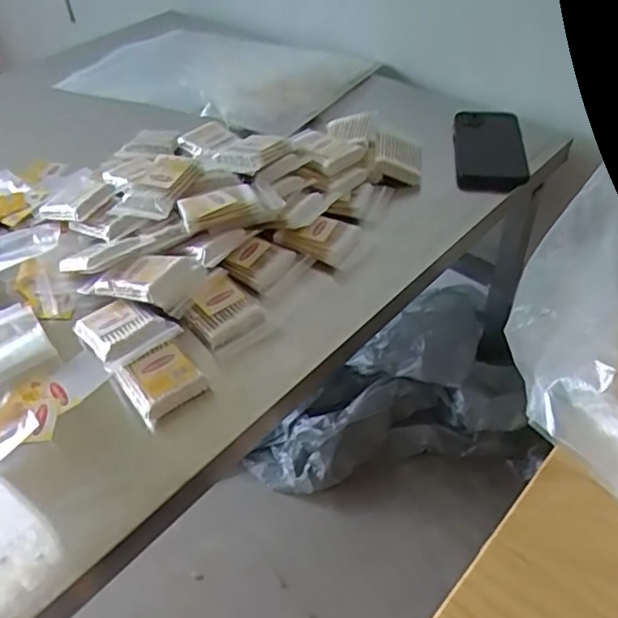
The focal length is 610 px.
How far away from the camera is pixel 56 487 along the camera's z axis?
44.3 cm

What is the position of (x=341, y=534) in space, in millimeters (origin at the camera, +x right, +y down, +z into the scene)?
(47, 330, 896)

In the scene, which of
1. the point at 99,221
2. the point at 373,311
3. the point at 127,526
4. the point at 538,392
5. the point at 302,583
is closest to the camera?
the point at 538,392

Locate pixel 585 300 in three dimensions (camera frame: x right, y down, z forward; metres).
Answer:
(0.188, -0.006, 0.415)

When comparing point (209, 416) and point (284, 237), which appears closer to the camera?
point (209, 416)

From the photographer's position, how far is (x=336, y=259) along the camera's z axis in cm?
58.6

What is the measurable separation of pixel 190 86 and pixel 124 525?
654mm

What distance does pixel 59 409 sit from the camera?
0.488 meters

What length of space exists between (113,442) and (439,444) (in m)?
0.615

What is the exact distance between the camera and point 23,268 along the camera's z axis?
0.589m

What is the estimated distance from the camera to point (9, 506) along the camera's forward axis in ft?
1.424

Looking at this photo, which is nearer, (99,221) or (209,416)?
(209,416)

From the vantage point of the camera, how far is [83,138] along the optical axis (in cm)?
82.5

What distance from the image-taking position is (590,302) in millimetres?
411

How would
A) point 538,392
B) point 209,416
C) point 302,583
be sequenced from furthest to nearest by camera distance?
point 302,583, point 209,416, point 538,392

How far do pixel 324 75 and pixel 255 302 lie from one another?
1.290 ft

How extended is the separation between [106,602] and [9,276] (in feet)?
1.540

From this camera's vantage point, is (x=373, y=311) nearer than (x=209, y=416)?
No

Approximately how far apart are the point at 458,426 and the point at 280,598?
356 mm

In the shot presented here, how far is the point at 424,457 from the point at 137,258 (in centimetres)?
59.0

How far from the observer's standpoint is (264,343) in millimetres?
523

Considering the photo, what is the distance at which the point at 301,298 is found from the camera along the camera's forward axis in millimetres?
562

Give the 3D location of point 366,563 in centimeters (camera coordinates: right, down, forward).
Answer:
(8.3, 36.6, 87.8)
